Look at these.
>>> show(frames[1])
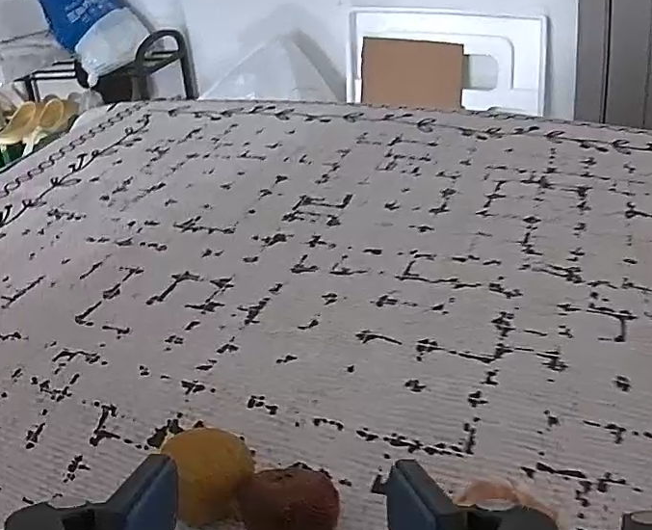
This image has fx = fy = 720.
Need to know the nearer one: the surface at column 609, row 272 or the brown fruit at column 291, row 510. It looks like the brown fruit at column 291, row 510 is nearer.
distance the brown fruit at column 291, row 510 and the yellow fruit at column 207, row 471 I'd say 25 mm.
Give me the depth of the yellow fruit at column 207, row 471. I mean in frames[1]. 180 mm, roughly.
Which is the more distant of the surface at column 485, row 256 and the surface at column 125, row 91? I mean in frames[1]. The surface at column 125, row 91 sits farther back.
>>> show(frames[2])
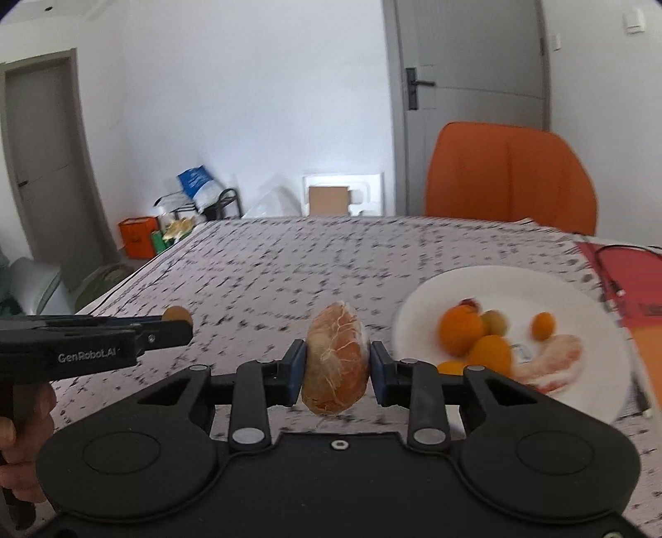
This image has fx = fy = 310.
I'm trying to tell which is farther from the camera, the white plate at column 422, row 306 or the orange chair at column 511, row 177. The orange chair is more distant.
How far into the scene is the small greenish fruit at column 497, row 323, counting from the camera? The camera is 230 mm from the small greenish fruit at column 497, row 323.
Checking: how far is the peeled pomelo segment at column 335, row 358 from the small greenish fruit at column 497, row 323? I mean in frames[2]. Roughly 171 mm.
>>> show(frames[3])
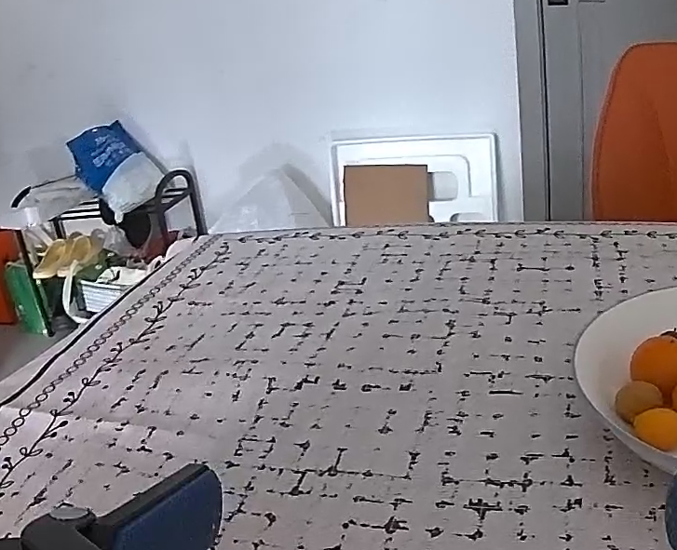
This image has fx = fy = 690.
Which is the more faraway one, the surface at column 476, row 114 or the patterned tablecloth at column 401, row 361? It would be the surface at column 476, row 114.
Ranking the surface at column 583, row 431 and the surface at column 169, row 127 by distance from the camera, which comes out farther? It would be the surface at column 169, row 127.
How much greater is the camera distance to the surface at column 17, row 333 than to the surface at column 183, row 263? by 1654 mm
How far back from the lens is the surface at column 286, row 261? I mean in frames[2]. Looks like 408 mm.
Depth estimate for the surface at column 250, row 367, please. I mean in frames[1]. 237 mm.
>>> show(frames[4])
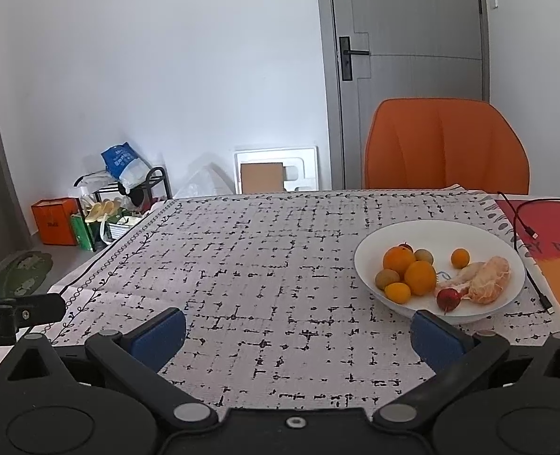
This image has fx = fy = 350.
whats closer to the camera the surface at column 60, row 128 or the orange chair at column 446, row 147 The closer one is the orange chair at column 446, row 147.
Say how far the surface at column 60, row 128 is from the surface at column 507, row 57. Somewhere around 2739 mm.
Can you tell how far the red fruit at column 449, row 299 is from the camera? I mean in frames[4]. It's about 327 mm away.
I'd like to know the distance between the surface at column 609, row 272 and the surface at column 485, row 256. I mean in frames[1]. That's roughly 51 mm.
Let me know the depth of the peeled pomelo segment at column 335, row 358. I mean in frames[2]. Estimated at 120 mm.
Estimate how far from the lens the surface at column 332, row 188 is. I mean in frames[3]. That's 2026 mm.
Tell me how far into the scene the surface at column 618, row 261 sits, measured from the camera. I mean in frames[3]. Around 555 mm.
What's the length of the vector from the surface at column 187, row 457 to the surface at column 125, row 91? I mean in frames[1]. Roughly 1833 mm in a straight line.
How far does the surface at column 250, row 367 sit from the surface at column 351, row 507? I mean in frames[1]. Around 66 mm.
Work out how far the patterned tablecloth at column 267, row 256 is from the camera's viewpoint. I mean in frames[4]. Roughly 485 mm from the viewpoint.
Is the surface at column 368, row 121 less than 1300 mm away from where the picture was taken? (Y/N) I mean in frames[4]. N
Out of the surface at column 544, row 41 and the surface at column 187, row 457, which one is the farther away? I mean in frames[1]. That would be the surface at column 544, row 41.
